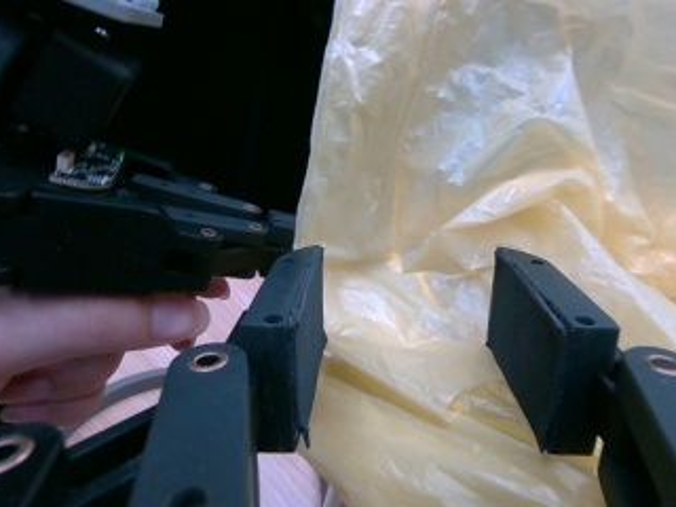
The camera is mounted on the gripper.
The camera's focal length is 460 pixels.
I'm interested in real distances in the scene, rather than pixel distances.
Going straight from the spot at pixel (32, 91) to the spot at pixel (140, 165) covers 5.3 cm.
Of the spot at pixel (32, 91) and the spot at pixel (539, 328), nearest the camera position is the spot at pixel (539, 328).
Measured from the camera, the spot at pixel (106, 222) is 13.8 cm away.
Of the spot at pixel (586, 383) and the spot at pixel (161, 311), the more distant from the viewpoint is the spot at pixel (161, 311).
